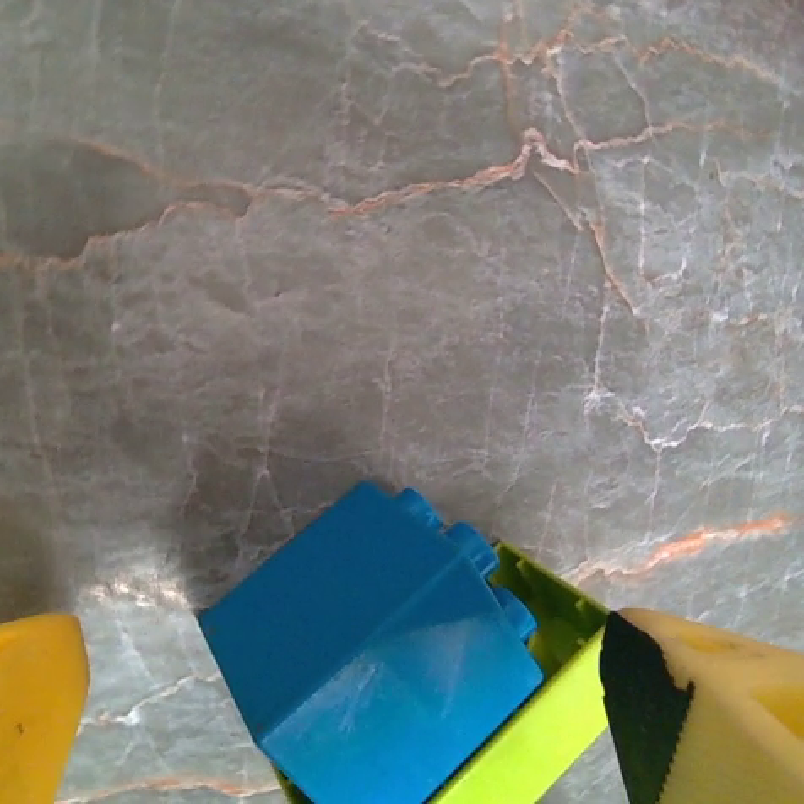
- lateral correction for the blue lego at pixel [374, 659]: right: 0.005 m
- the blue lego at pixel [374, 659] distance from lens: 0.089 m
